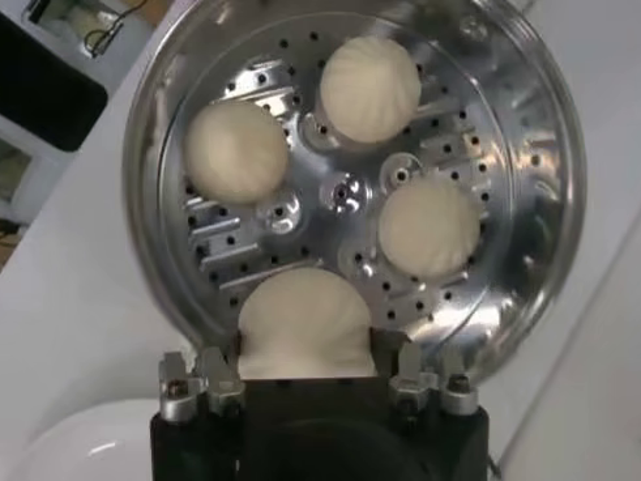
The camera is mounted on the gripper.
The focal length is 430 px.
What is the Euclidean distance between the point at x=183, y=265 and the tray at x=332, y=196 (cm)? Leave out the unit. Answer: 12.8
What is the Euclidean distance between the point at x=103, y=388 and the point at x=94, y=232 (cm)? Leave out the unit. Answer: 17.2
What is the Euclidean distance between the point at x=389, y=149 and the point at x=297, y=258 (cm)? Leave out the unit. Answer: 11.7
What is the Euclidean distance between the point at x=9, y=315 and the point at x=517, y=333 (cm)? Leave out the unit. Answer: 49.4
From where the camera sits, does the point at x=9, y=315 lie nearer than the point at x=183, y=265? Answer: no
Which is further off, the tray at x=332, y=196 or the point at x=517, y=333? Answer: tray at x=332, y=196
Guess how far the point at x=94, y=232 is from the lens. (in cm) Leave out the unit. Answer: 45.9
